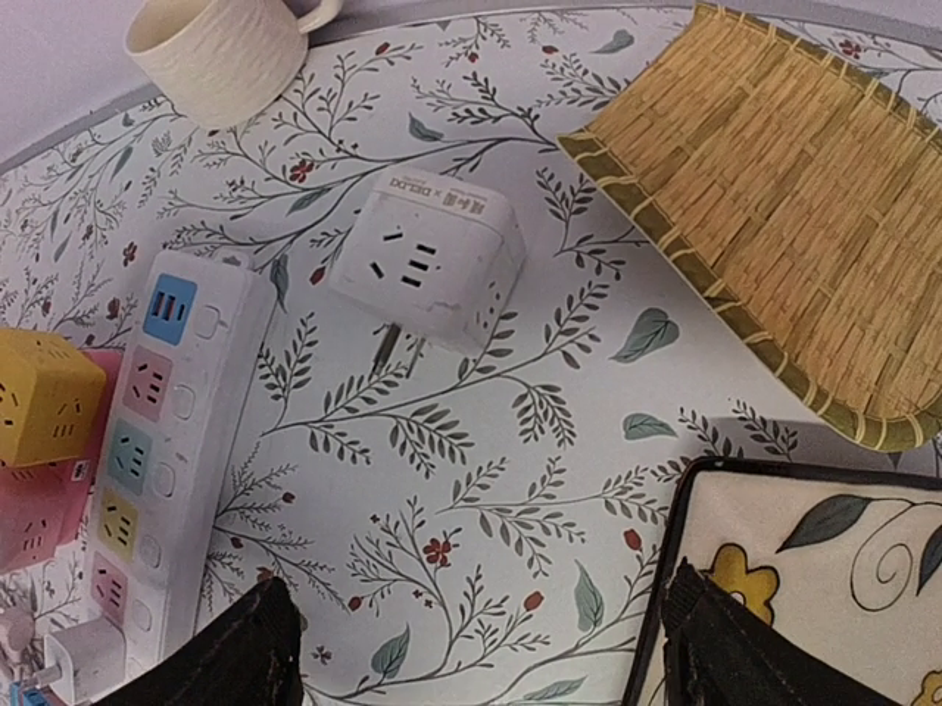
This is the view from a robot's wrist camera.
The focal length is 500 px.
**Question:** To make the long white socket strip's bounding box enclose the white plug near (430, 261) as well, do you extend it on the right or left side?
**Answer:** right

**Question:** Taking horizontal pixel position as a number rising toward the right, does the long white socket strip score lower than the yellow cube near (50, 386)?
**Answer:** no

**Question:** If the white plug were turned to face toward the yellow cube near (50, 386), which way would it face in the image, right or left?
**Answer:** left

